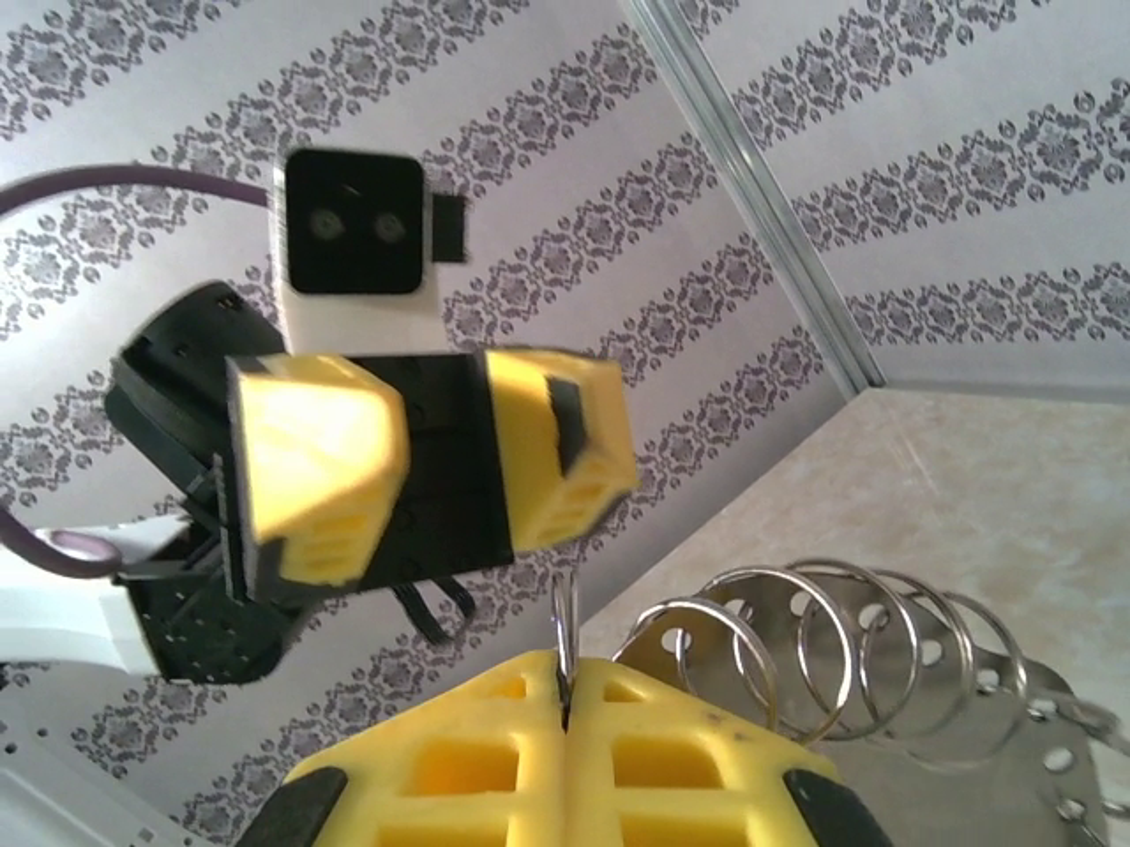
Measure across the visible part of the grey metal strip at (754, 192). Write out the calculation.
True span ~ 4.8 cm
Edge pixels: (737, 202), (775, 181)
Span in the image = sqrt((775 - 737)**2 + (202 - 181)**2) = 43 px
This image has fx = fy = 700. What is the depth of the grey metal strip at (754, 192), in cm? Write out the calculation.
Distance from the camera = focal length * true span / span in the image = 700 * 4.8 / 43 = 78.1 cm
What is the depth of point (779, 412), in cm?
87.0
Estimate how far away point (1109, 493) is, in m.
0.484
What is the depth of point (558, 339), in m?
0.785
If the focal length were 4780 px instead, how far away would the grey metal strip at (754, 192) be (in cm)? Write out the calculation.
Distance from the camera = focal length * true span / span in the image = 4780 * 4.8 / 43 = 533.6 cm
